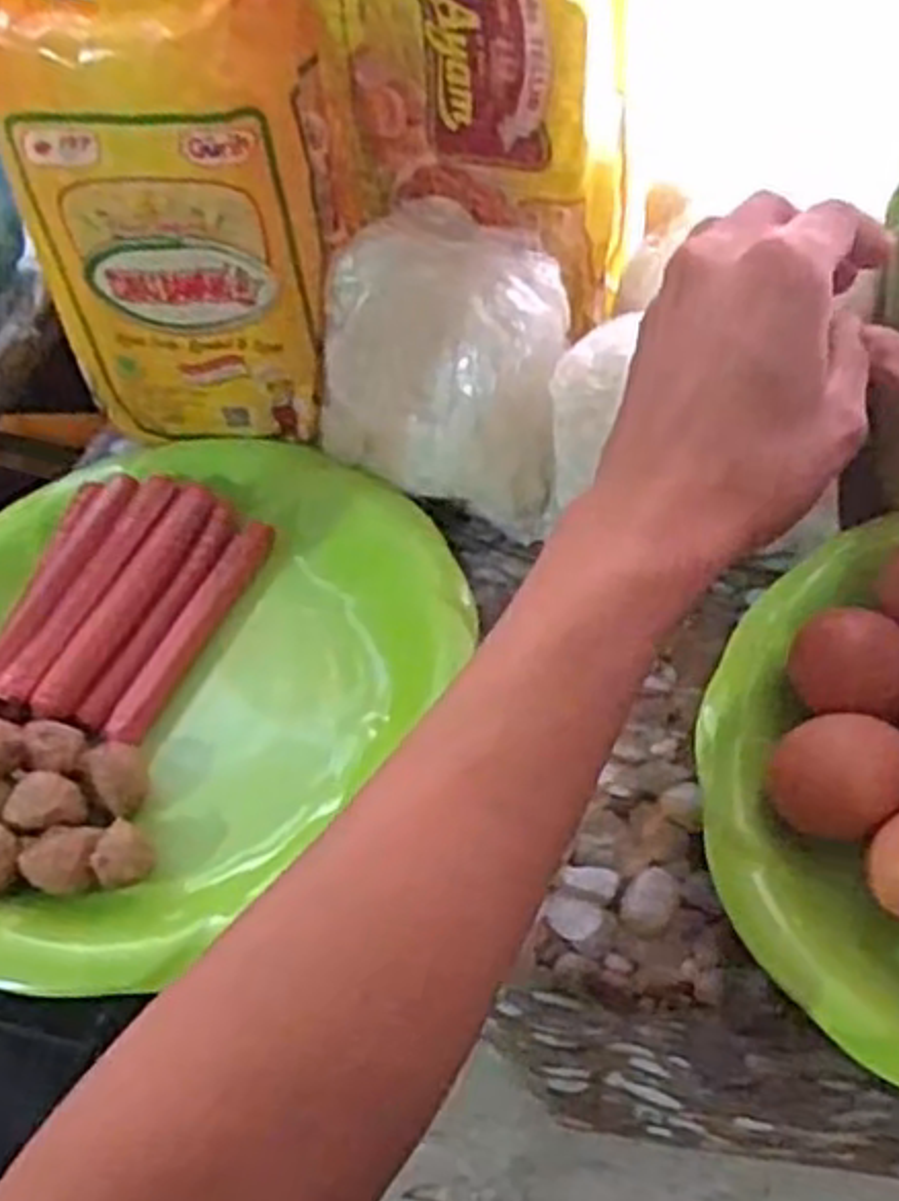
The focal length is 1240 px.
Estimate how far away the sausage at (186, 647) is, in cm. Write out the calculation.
Edges: (264, 525), (114, 744)
Real size ≈ 10.7 cm
Size in pixels = √((264 − 114)² + (744 − 525)²) = 265 px
Distance from the camera = focal length × real size ÷ size in pixels = 1240 × 10.7 ÷ 265 = 50.1 cm
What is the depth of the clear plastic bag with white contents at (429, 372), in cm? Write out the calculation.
Edges: (440, 199), (442, 502)
Real size ≈ 12.3 cm
Size in pixels = √((442 − 440)² + (502 − 199)²) = 303 px
Distance from the camera = focal length × real size ÷ size in pixels = 1240 × 12.3 ÷ 303 = 50.3 cm
